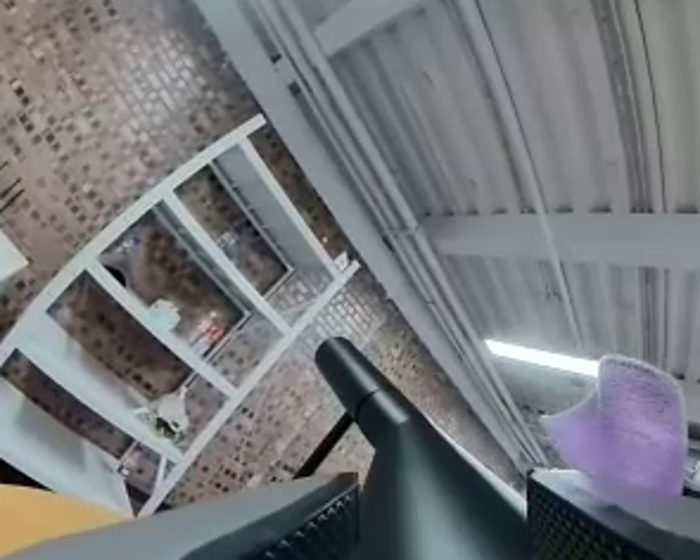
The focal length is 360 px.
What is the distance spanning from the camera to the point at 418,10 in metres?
1.729

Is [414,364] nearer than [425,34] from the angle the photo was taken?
No

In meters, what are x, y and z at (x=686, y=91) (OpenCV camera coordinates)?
(1.402, -0.868, 1.004)

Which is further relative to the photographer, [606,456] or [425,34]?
[425,34]

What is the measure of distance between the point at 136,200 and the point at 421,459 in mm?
2282

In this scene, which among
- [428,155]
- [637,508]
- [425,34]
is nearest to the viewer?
[637,508]

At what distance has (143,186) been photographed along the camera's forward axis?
2020 millimetres

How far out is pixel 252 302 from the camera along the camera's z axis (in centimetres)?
180.5

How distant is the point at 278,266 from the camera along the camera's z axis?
2528mm

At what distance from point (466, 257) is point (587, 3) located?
2158 millimetres

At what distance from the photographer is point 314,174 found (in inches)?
103.11

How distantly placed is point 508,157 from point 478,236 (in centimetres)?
59.7

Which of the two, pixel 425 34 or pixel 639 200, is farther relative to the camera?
pixel 425 34

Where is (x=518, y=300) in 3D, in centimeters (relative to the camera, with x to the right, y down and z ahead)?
(145.9, 17.8, 288.3)

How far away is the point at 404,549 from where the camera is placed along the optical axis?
13.4 centimetres

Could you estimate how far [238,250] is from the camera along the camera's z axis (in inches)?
93.11

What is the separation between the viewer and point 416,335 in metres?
3.370

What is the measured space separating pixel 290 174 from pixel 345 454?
7.565 feet

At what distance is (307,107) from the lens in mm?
2532

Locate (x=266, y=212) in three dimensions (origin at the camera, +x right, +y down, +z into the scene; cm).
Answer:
(-48.6, -38.8, 211.8)

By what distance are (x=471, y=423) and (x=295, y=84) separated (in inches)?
155.88

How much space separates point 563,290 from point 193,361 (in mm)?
2040

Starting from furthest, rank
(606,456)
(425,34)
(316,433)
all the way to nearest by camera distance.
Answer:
(316,433) → (425,34) → (606,456)
